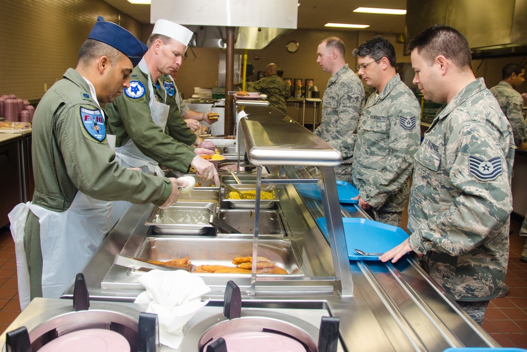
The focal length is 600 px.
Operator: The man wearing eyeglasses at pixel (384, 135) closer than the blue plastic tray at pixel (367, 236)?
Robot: no
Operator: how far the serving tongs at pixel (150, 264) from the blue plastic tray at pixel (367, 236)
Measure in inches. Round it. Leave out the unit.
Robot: 30
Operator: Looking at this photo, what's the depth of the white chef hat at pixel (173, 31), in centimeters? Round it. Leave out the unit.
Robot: 308
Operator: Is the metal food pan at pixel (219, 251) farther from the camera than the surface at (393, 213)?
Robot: no
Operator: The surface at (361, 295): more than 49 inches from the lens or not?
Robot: yes
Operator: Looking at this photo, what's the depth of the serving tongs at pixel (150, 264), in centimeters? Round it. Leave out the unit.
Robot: 194
